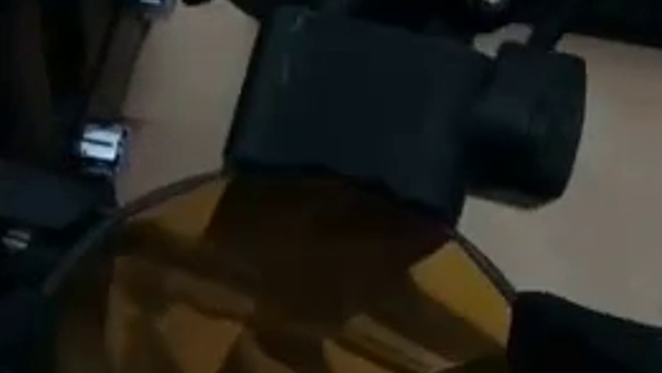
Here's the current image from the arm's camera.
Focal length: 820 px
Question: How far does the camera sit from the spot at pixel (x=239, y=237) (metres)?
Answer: approx. 0.199 metres

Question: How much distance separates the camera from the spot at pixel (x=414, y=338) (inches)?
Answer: approx. 8.1 inches

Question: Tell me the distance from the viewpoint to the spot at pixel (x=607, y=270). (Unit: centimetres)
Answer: approx. 36.4 centimetres

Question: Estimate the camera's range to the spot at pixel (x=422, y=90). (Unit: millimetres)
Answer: approx. 157 millimetres

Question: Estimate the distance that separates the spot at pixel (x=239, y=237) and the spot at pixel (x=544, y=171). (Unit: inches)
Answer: approx. 3.0 inches

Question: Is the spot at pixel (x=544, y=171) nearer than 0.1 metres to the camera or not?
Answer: no

